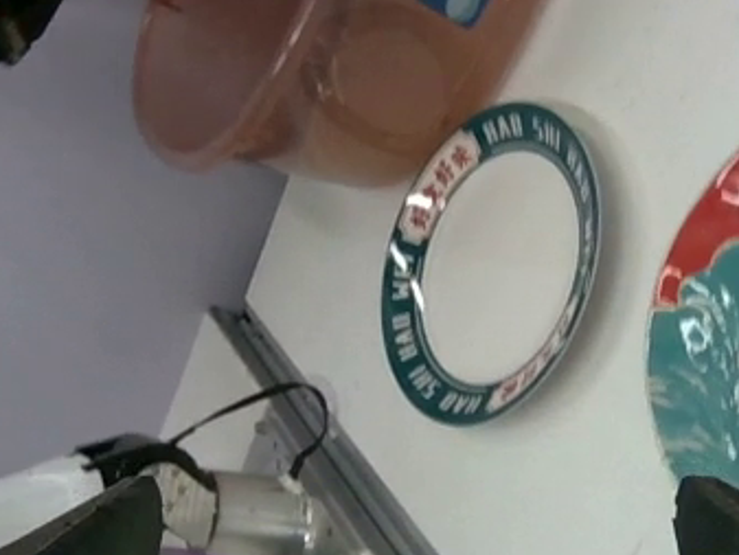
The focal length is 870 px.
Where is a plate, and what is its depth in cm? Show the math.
Location: (494, 240)
Edges: (442, 422), (539, 105)
Span in the image = √((539 − 442)² + (422 − 105)²) = 332 px
Physical span ≈ 19.7 cm
Distance from the camera = focal length × physical span ÷ span in the image = 870 × 19.7 ÷ 332 = 51.6 cm
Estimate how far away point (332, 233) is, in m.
0.725
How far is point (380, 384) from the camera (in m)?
0.629
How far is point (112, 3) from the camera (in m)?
0.714
